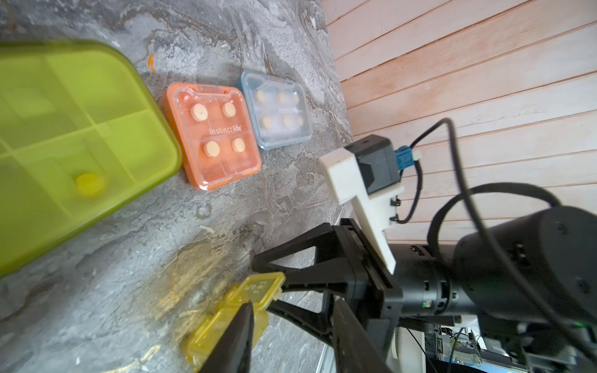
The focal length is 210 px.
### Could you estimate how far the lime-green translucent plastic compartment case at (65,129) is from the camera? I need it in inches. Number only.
3.4

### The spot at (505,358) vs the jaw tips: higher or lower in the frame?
Lower

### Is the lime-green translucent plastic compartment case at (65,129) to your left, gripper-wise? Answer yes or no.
Yes

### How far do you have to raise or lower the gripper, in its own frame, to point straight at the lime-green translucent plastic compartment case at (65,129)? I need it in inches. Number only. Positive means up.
2.8

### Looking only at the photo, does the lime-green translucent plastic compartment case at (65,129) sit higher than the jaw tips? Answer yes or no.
Yes

